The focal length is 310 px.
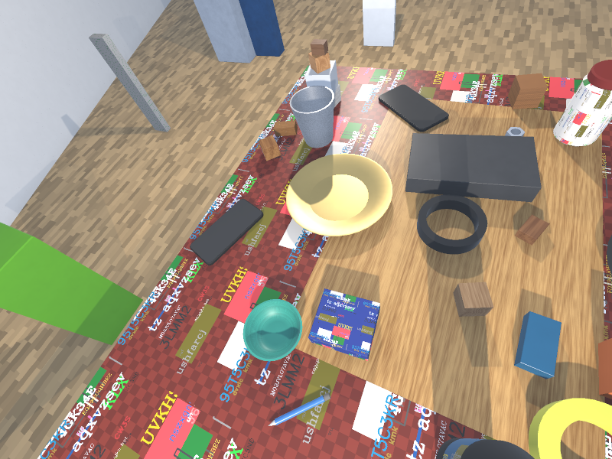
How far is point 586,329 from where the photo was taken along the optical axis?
392mm

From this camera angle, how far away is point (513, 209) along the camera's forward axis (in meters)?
0.501

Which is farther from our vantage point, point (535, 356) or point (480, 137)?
point (480, 137)

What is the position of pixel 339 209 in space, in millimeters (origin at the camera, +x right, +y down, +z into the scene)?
(61, -36, 561)

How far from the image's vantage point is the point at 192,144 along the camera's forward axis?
2.337 meters

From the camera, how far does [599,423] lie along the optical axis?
13.03 inches

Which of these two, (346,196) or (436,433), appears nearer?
(436,433)

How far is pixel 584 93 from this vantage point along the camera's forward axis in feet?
1.580

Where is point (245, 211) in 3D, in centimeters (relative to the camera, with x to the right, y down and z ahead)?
(-11.6, -3.5, 59.6)

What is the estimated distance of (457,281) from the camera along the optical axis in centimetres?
45.5

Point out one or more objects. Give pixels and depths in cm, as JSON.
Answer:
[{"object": "box", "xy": [345, 323], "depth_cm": 42.3}, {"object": "block", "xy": [532, 229], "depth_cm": 45.8}, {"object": "cube", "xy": [319, 62], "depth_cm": 63.3}]

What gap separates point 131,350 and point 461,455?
469 mm

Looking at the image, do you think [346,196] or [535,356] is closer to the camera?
[535,356]

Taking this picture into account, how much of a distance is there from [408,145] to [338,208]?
8.07 inches

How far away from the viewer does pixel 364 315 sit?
425 mm

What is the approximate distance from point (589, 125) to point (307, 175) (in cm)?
47.7

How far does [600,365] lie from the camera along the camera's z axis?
36.5 centimetres

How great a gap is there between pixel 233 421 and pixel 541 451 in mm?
352
